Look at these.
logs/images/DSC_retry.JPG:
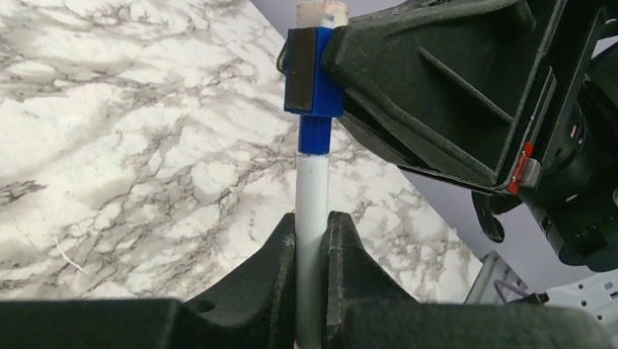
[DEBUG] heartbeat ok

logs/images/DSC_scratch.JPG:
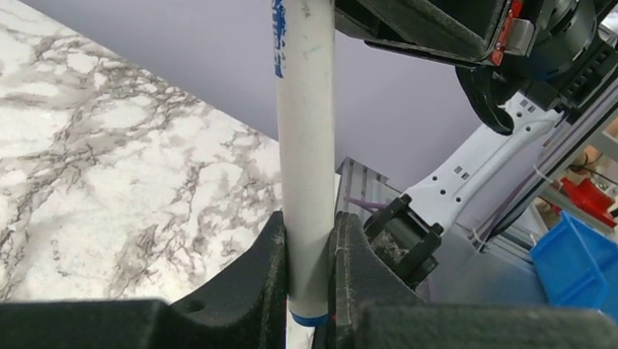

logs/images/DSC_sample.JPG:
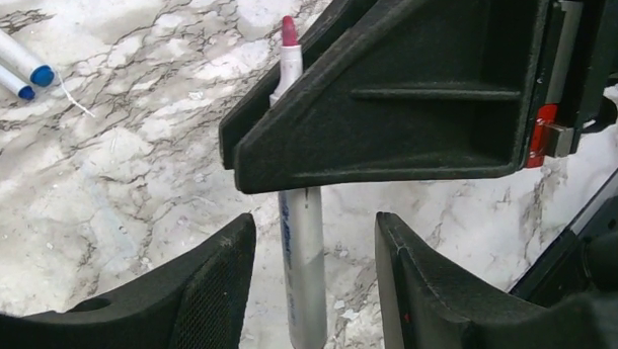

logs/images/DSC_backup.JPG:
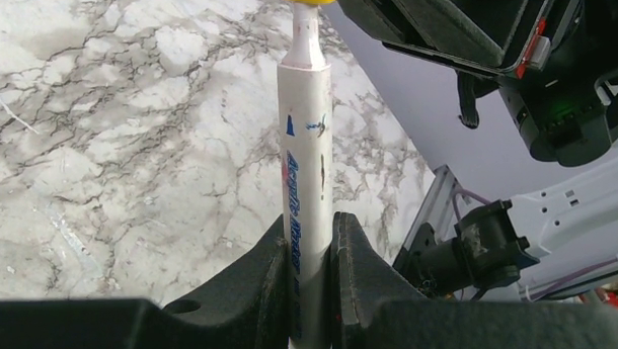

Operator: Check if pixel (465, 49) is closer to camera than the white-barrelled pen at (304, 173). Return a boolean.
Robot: False
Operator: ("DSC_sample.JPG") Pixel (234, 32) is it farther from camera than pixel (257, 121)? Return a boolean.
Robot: True
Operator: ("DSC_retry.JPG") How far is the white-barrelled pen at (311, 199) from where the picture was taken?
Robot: 12 cm.
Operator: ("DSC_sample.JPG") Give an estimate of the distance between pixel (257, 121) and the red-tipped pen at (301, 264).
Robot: 4 cm.
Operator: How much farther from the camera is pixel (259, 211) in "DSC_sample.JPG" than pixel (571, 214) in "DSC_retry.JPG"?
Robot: 7 cm.
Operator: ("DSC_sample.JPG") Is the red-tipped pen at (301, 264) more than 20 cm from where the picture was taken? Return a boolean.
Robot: False
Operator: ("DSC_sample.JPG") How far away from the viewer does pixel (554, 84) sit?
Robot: 12 cm.
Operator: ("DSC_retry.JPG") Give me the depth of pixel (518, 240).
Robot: 77 cm.
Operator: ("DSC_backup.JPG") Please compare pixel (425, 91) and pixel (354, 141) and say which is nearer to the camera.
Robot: Pixel (354, 141).
